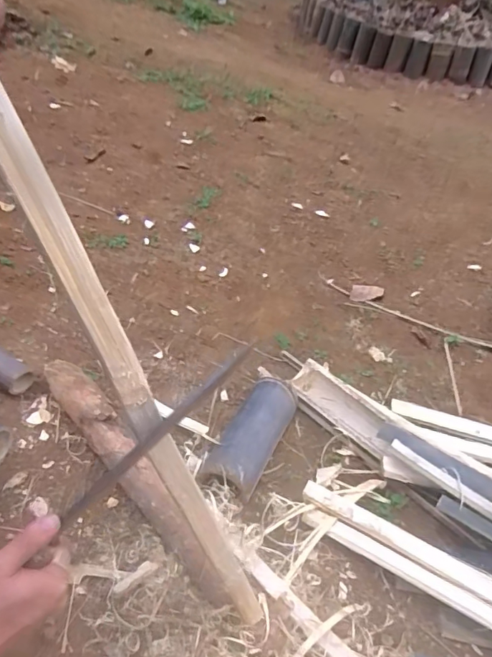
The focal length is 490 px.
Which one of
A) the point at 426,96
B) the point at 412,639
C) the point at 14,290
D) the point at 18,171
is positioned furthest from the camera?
the point at 426,96

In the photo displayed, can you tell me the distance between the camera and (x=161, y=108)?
1.93 metres

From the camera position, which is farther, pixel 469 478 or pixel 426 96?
pixel 426 96

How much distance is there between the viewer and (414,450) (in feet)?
2.70

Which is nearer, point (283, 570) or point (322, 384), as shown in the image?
point (283, 570)

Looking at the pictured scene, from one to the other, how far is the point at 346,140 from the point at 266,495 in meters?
1.48

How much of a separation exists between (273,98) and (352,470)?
1.68 meters

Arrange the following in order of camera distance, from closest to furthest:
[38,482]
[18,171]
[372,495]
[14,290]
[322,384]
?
[18,171]
[38,482]
[372,495]
[322,384]
[14,290]

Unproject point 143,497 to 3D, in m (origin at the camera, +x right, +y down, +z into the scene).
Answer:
(-0.154, 0.255, 0.697)

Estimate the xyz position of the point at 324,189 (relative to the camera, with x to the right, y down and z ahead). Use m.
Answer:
(0.243, -0.427, 1.616)

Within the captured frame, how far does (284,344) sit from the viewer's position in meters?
1.07

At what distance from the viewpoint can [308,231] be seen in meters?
1.43

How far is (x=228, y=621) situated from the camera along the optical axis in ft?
1.96

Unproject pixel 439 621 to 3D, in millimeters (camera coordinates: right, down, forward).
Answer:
(280, 425, 675)

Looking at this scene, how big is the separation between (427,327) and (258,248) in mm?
465

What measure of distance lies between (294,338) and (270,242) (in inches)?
14.04

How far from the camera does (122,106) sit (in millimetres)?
1900

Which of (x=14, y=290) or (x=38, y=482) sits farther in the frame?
(x=14, y=290)

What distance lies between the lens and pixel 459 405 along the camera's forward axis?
39.95 inches

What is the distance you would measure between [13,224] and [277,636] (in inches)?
43.39

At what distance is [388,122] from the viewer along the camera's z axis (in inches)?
81.70

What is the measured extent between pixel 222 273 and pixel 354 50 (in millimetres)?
1930

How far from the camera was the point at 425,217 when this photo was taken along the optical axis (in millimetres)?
1551
